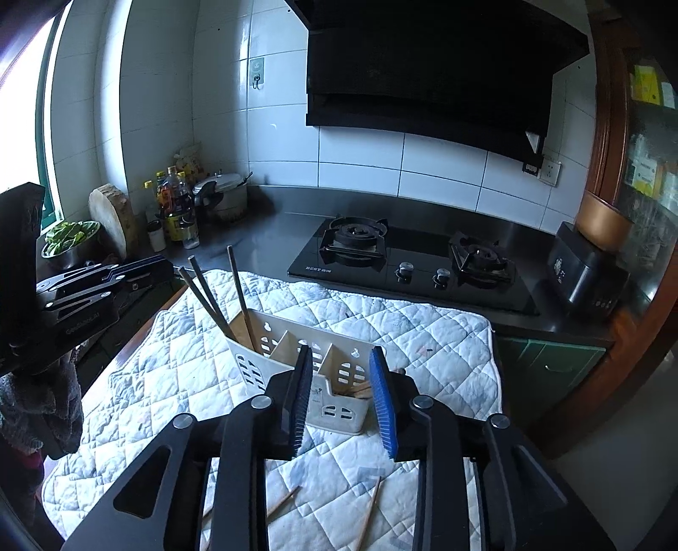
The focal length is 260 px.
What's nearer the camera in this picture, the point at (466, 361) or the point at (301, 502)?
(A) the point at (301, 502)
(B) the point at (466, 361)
A
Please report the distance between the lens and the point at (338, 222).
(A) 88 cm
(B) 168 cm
A
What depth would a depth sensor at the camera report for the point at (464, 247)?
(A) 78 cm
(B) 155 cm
A
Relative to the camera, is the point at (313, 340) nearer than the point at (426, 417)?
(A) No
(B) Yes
A
